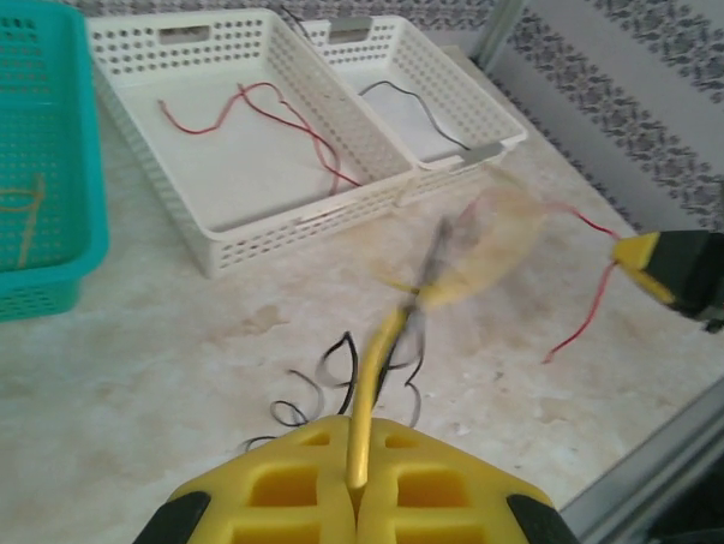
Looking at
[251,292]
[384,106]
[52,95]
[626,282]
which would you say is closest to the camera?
[251,292]

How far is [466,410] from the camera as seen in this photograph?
0.462 meters

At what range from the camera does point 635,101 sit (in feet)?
2.454

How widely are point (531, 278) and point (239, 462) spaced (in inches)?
22.57

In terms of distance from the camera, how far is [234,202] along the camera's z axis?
525 mm

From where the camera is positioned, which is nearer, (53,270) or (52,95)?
(53,270)

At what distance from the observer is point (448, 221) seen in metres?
0.611

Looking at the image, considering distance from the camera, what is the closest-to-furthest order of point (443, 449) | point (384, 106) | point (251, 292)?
point (443, 449), point (251, 292), point (384, 106)

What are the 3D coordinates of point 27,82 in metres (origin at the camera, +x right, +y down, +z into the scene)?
(-0.366, -0.207, 0.504)

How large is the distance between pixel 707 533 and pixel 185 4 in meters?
0.817

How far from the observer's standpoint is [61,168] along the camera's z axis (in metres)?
0.481

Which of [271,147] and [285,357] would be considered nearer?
[285,357]

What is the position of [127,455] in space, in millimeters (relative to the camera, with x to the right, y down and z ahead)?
(-178, 140, 355)

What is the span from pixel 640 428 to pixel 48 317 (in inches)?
23.37

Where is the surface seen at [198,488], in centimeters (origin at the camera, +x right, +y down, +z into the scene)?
(-2.3, 3.0, 6.5)

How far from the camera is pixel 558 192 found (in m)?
0.726

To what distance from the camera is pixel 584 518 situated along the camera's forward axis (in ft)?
1.417

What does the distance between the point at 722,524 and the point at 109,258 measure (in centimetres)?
63.4

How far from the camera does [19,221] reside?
43.4 cm

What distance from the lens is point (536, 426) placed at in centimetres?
47.3

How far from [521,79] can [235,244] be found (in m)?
0.725

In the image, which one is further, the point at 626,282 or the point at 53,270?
the point at 626,282

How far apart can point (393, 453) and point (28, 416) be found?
0.384 meters
